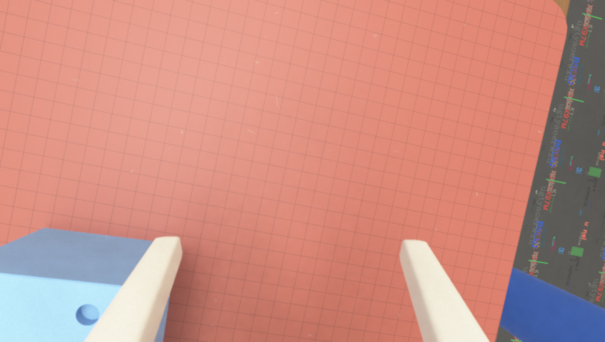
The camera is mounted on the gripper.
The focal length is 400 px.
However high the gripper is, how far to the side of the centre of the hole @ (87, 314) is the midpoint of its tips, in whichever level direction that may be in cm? 7.1 centimetres.
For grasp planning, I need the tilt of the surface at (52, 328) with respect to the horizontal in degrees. 0 deg.
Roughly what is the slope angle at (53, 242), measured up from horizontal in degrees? 90 deg.
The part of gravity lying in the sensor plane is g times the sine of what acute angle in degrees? 9 deg.
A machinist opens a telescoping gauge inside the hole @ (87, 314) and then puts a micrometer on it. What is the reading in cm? 0.7 centimetres.
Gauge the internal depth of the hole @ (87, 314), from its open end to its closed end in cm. 0.5 centimetres.
